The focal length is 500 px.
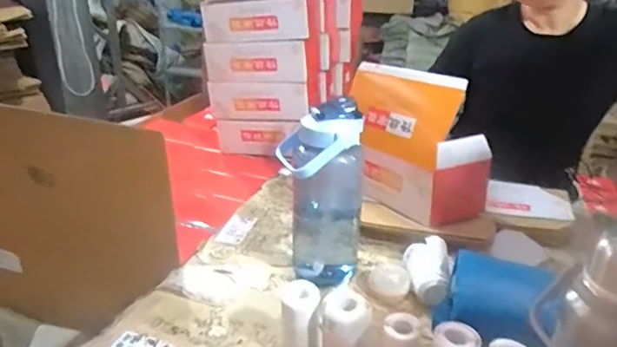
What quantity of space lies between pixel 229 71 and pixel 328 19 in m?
0.385

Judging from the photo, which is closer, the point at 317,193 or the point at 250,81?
the point at 317,193

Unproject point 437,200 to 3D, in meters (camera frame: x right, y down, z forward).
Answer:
(0.235, 0.050, 0.914)

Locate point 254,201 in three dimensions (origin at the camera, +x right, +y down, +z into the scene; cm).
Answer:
(-11.9, 6.2, 110.2)

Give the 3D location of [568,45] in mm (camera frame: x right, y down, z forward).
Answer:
(640, -315, 1234)

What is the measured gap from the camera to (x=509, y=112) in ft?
4.380

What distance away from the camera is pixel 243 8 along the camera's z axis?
1367 millimetres

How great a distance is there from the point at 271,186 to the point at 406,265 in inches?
17.31

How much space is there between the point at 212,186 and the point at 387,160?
782mm

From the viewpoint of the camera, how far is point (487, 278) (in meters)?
0.695

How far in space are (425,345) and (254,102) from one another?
1.032 m

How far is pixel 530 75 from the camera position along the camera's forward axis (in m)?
1.287

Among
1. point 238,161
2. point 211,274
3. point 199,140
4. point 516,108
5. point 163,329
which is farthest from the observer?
point 199,140

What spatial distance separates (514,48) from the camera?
1.265 m

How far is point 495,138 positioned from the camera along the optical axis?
1.369 meters

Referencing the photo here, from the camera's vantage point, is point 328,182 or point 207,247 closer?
point 328,182

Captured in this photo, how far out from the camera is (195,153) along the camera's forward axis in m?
1.564

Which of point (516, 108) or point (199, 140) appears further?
point (199, 140)

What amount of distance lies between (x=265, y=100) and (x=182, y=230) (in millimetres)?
490

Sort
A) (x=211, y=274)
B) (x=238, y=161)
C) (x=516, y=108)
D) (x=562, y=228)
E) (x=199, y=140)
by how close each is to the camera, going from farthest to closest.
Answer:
(x=199, y=140), (x=238, y=161), (x=516, y=108), (x=562, y=228), (x=211, y=274)

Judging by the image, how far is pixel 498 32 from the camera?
1.255m

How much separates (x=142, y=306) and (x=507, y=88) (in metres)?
1.037

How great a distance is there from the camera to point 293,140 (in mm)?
790
